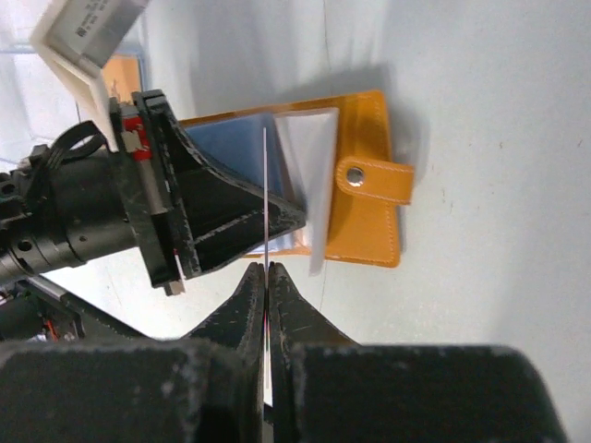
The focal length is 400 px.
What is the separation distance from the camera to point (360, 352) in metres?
0.034

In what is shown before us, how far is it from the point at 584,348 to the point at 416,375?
9.25 inches

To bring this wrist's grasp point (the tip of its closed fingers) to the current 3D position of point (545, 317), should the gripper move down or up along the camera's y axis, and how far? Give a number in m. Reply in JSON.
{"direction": "down", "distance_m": 0.033}

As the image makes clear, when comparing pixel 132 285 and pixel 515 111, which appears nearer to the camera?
pixel 515 111

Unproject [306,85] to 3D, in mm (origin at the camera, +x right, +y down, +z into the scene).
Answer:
(6, -81, 238)

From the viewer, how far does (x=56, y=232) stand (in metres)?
0.185

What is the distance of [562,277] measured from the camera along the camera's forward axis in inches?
8.18

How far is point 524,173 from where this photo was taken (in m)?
0.200

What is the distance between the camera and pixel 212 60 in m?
0.264

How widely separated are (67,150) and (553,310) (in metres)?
0.262

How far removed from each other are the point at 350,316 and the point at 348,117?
0.138m

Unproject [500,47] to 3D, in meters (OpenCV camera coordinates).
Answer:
(0.093, -0.079, 0.187)

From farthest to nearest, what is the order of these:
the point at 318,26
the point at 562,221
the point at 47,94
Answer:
the point at 47,94 > the point at 318,26 > the point at 562,221

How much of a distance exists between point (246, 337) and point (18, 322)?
574 mm

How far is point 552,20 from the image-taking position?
175mm

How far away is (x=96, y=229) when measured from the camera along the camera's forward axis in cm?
19.2

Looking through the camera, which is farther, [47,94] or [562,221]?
[47,94]

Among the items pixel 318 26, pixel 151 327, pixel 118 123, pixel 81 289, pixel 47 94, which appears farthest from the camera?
pixel 81 289

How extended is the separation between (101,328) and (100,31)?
0.416 metres

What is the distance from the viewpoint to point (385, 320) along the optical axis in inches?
10.58

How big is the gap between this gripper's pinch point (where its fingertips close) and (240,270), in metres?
0.179

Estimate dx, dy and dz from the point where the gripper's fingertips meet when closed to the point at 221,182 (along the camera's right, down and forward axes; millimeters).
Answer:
(-31, -40, 70)

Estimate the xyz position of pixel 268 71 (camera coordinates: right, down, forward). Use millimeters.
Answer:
(-17, -94, 247)

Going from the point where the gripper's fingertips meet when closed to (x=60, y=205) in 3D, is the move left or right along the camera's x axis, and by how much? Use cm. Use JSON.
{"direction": "left", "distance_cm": 10.4}

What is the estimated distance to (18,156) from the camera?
44.1 cm

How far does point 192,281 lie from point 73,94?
0.726 ft

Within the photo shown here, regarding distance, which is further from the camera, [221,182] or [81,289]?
[81,289]
